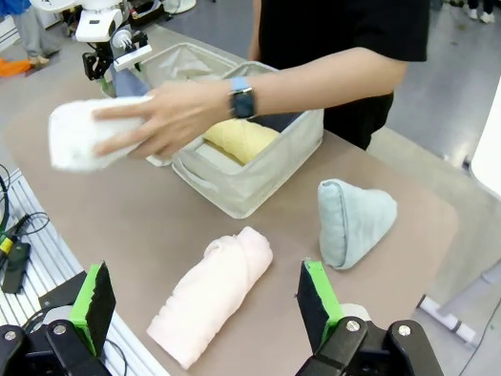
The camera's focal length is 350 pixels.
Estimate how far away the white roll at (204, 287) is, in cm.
55.1
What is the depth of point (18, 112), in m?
2.62
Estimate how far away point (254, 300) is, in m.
0.56
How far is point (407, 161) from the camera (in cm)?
176.0
